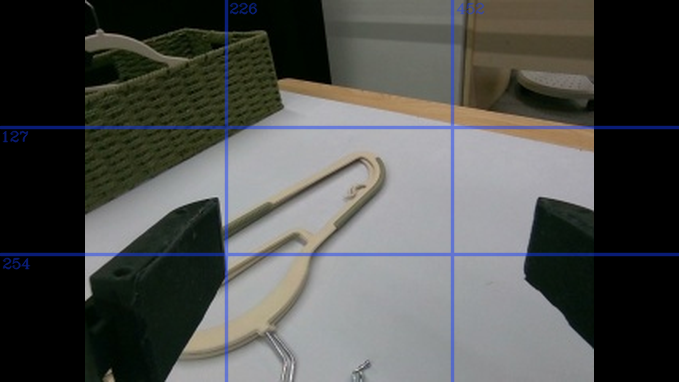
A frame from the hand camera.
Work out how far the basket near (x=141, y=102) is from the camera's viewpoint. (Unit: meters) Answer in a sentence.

I'd estimate 0.417 metres.

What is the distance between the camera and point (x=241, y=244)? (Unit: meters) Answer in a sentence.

It's roughly 0.327 metres from the lens.

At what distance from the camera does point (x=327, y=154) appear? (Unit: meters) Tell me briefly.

Maybe 0.436 metres.

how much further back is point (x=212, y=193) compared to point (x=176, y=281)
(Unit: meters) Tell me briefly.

0.332 metres farther.

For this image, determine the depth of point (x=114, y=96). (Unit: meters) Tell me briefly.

0.394 metres or so.

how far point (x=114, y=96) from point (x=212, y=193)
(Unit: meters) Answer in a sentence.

They're about 0.156 metres apart.

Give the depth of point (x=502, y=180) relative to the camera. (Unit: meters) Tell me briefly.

Estimated at 0.344 metres.

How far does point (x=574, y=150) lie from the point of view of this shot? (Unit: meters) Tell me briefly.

Somewhere near 0.365 metres.

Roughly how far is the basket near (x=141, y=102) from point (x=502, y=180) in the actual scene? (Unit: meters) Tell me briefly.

roughly 0.420 metres

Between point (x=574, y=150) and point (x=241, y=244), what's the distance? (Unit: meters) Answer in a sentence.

That's roughly 0.358 metres.

